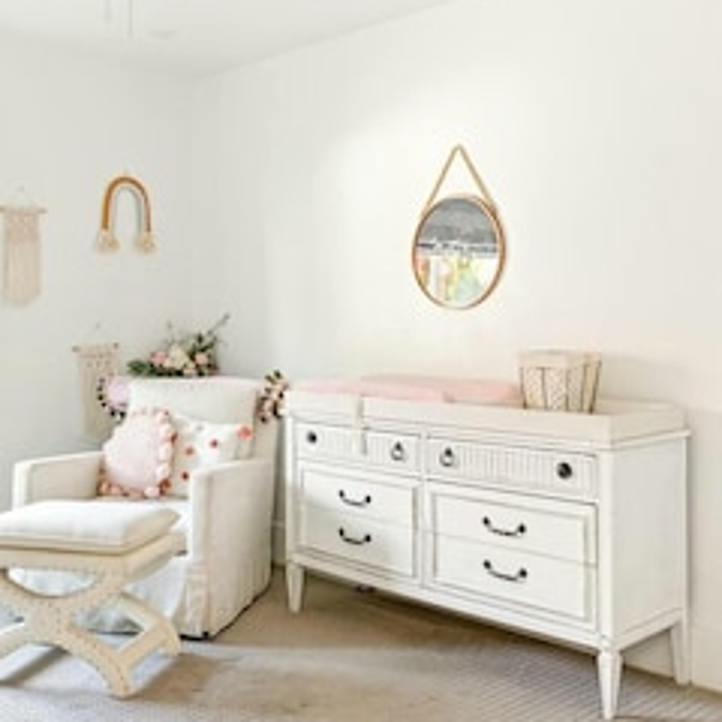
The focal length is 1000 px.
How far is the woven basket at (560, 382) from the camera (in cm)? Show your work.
Endpoints: (518, 378), (600, 378)
Real span ≈ 26.4 cm
Span in pixels = 600 - 518 = 82 px
Distance = focal length · real span / span in pixels = 1000 · 26.4 / 82 = 322.0 cm
